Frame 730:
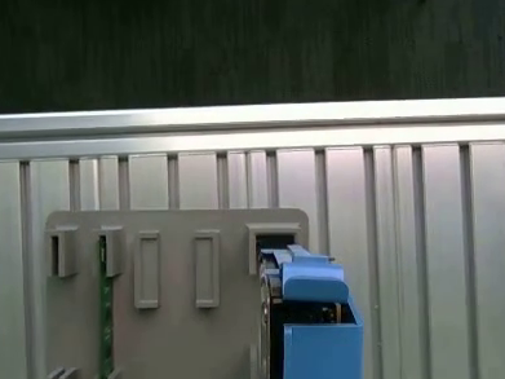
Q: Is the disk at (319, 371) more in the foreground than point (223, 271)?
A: Yes
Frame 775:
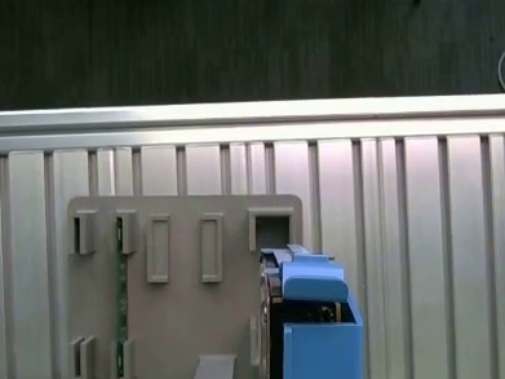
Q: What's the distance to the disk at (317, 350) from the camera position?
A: About 118 millimeters
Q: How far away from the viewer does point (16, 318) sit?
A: About 455 millimeters
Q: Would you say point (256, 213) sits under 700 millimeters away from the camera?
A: Yes
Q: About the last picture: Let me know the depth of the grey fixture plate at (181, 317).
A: About 446 millimeters
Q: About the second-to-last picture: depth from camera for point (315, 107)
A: About 414 millimeters
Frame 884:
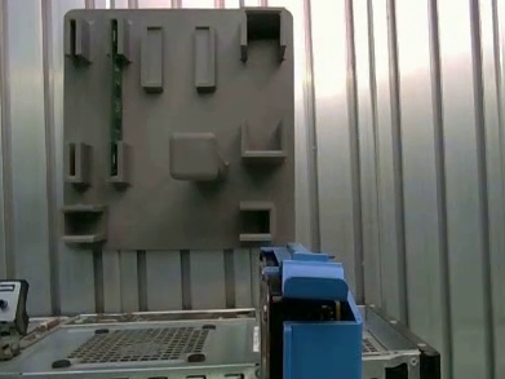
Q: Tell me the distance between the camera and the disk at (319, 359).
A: About 117 millimeters
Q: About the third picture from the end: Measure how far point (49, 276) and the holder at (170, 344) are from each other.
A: About 104 millimeters
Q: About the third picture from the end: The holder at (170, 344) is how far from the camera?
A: About 397 millimeters
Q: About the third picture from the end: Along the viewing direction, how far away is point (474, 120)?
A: About 418 millimeters
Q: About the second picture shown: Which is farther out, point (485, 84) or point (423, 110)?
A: Point (485, 84)
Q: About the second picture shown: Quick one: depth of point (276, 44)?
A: About 1295 millimeters
